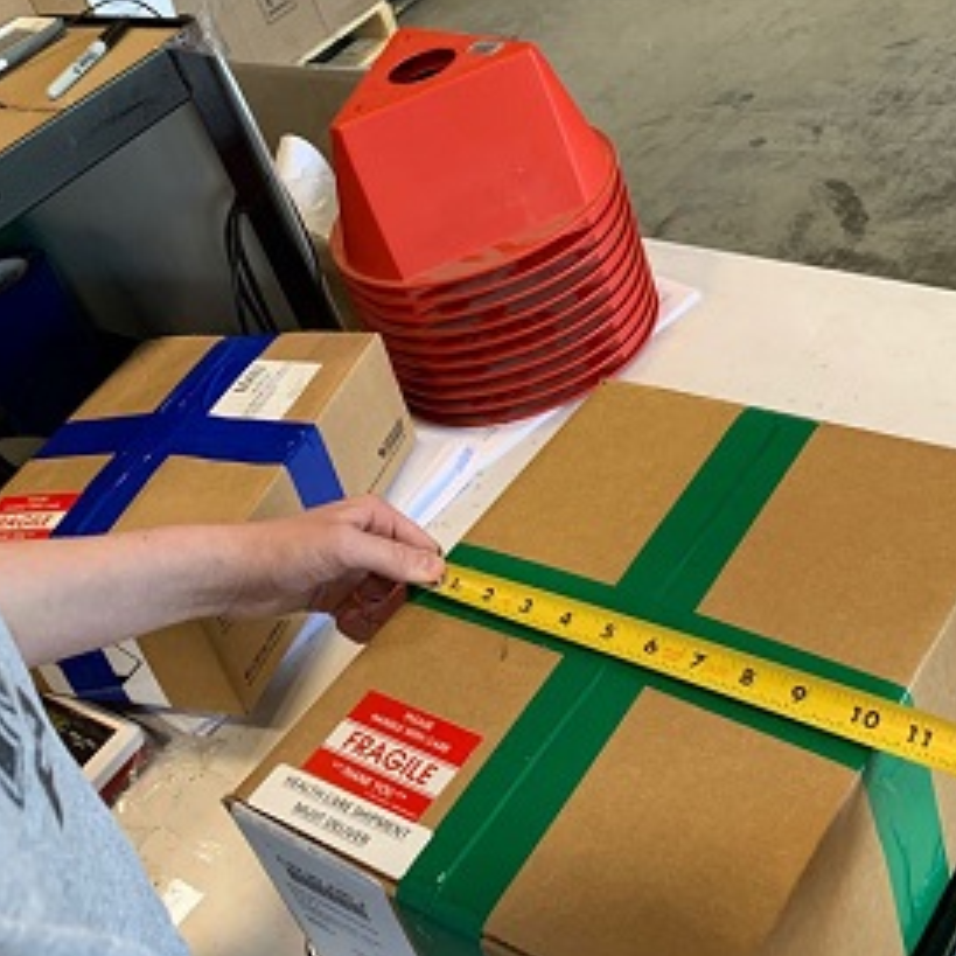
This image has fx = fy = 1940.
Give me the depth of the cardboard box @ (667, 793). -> Around 85.8 centimeters.
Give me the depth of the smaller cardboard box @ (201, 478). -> Around 118.5 centimeters.
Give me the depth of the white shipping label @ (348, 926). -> Around 92.7 centimeters.
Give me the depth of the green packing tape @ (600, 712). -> Around 90.3 centimeters.
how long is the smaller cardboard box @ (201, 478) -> 28.4 centimeters end to end.
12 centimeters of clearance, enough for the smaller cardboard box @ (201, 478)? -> no
